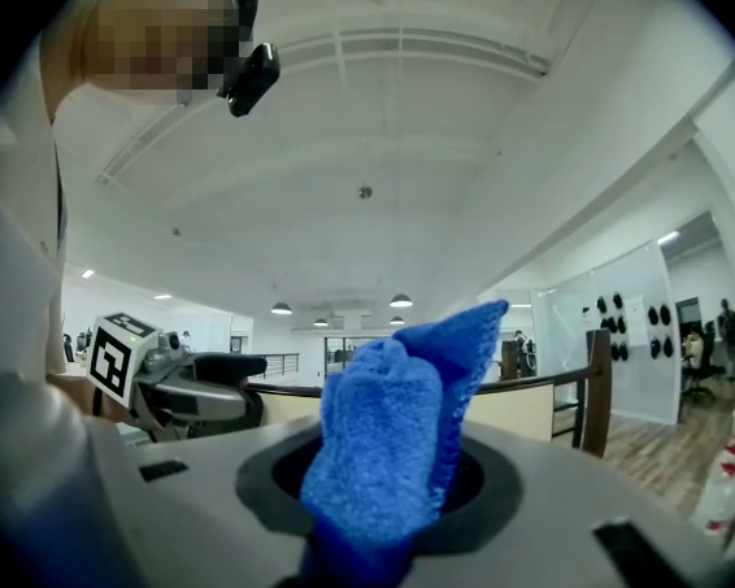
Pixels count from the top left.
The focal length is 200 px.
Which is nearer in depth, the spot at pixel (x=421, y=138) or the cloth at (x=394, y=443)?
the cloth at (x=394, y=443)

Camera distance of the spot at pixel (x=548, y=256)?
about 289.8 centimetres

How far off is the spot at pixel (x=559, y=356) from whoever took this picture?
about 265.1 centimetres

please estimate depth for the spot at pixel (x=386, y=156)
about 229.7 centimetres

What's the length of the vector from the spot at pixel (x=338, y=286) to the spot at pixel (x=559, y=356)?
about 536.6 centimetres

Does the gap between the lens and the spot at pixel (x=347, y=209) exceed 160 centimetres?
yes

